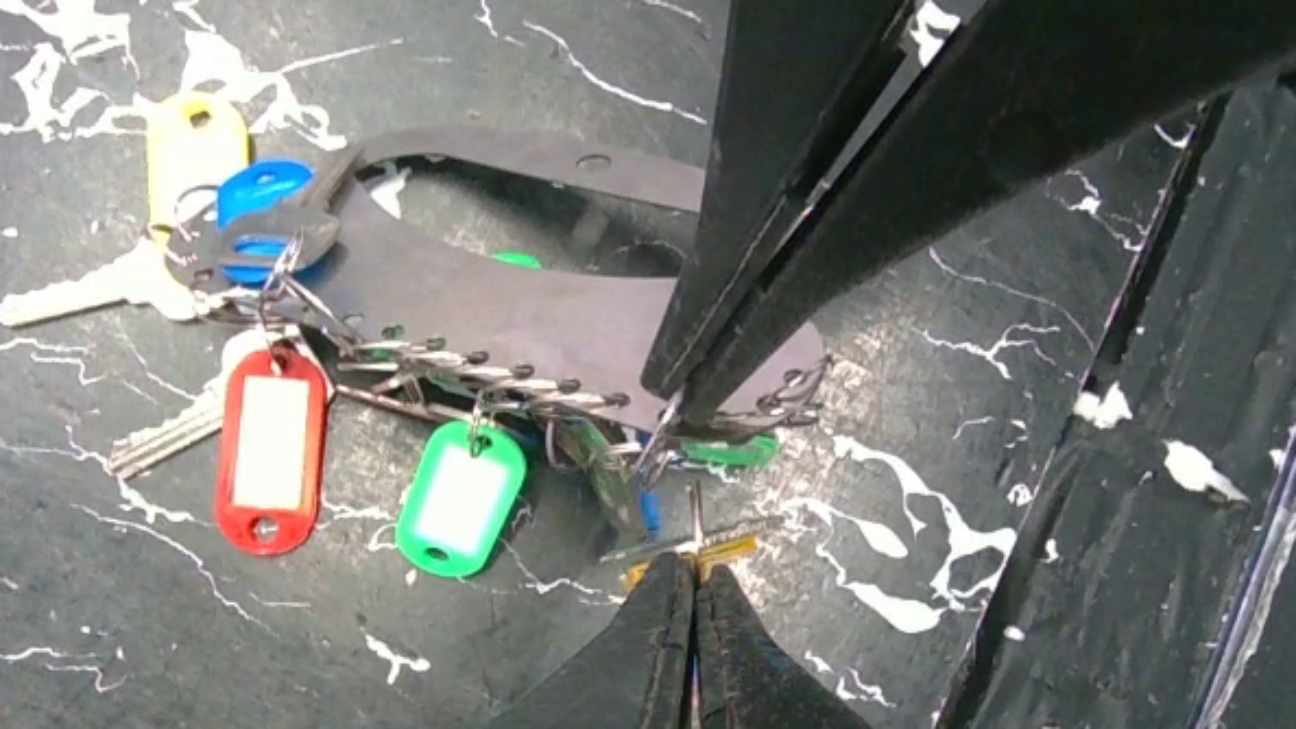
### Can you tell me if the green key at pixel x=470, y=472 is narrow enough for a gripper that opens to 1.1 centimeters?
no

### Suppose the fingers open to 0.94 centimeters. Is the yellow tag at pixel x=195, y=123 narrow enough to slip between them?
no

### I'm trying to figure out the layout here. Is the green key at pixel x=470, y=472 on the left or the right of the yellow tag in the photo?
right

### Locate the silver key at pixel x=129, y=280 first; is the green key at pixel x=470, y=472 on its left or right side in the image?
right

### On screen, relative to the silver key at pixel x=129, y=280, is the green key at pixel x=470, y=472 up or down?
down

